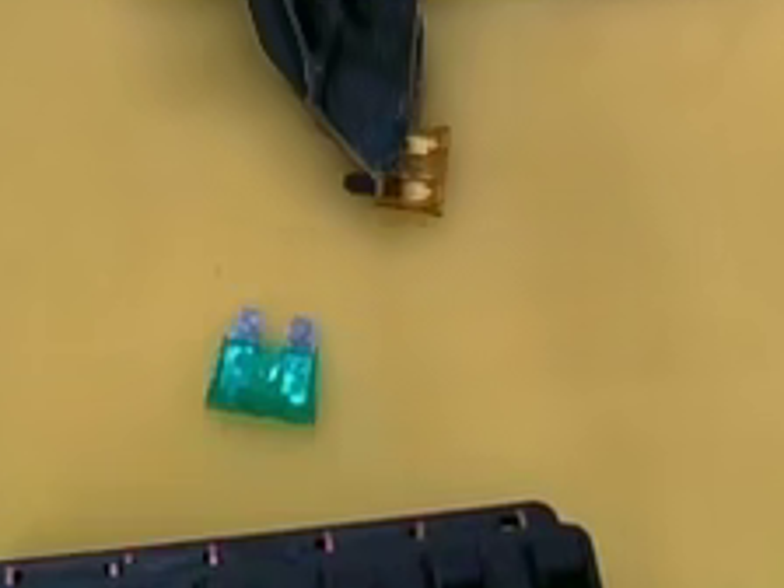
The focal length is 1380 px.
Prompt: To bring the green fuse @ (271,379) toward the amber fuse @ (418,183), should the gripper drag it rightward in the image?
Response: yes

Prompt: Which way do you tap the amber fuse @ (418,183), right or left in this view, to close the gap between it and the green fuse @ (271,379)?
Response: left

Prompt: Reading the image line by line, starting at the top like a page of text, which of the green fuse @ (271,379) or the amber fuse @ (418,183) comes earlier?
Response: the amber fuse

